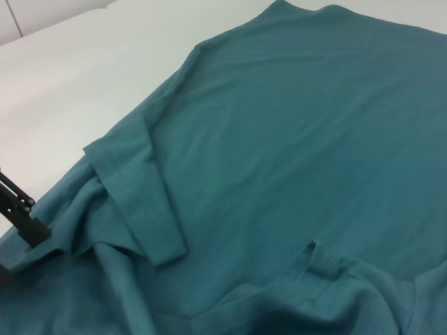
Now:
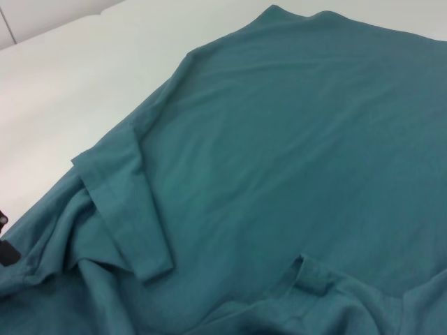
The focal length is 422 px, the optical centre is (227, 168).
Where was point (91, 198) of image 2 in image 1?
[103, 185]
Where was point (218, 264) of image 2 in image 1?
[231, 250]
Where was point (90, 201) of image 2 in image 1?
[102, 188]
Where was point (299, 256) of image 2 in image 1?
[311, 241]
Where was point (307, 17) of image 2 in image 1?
[313, 10]
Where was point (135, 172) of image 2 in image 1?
[146, 161]
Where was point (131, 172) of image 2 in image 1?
[143, 161]
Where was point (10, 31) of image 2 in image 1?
[17, 24]
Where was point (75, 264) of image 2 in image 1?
[90, 247]
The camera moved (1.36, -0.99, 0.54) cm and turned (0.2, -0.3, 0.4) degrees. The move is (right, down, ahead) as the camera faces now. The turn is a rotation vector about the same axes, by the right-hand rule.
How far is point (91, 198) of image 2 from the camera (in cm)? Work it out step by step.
Match in image 1: (103, 185)
Lens distortion: small
With the camera's turn undone = (103, 185) rotated by (-0.2, 0.3, -0.4) degrees = (106, 187)
Shift in x = 106 − 91 = 15 px
Pixels from centre = 106 − 227 = -121 px
Depth = (focal length × move right − pixels from centre × move ahead) ÷ shift = (422 × 1.36 − (-121) × 0.54) ÷ 15 = (573.92 − (-65.34)) ÷ 15 = 639.26 ÷ 15 = 42.6 cm
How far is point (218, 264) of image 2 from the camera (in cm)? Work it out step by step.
Match in image 1: (231, 250)
Lens distortion: small
With the camera's turn undone = (231, 250) rotated by (-0.2, 0.3, -0.4) degrees = (234, 251)
Shift in x = 234 − 218 = 16 px
Pixels from centre = 234 − 227 = 7 px
Depth = (focal length × move right − pixels from centre × move ahead) ÷ shift = (422 × 1.36 − 7 × 0.54) ÷ 16 = (573.92 − 3.78) ÷ 16 = 570.14 ÷ 16 = 35.6 cm
